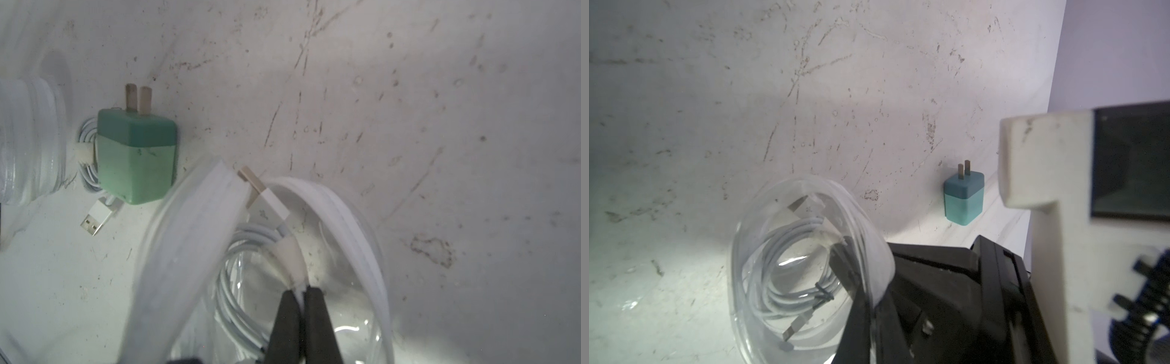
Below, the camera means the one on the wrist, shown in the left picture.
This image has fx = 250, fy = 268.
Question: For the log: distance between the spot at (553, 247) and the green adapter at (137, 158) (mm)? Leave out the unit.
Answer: 177

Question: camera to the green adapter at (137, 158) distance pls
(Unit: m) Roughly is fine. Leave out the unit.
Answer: 0.14

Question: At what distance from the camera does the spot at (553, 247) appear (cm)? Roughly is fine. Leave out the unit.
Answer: 8

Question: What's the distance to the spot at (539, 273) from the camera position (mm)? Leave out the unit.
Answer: 78

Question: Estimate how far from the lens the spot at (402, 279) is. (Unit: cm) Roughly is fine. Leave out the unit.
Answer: 10

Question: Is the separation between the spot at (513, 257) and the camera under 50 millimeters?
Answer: no

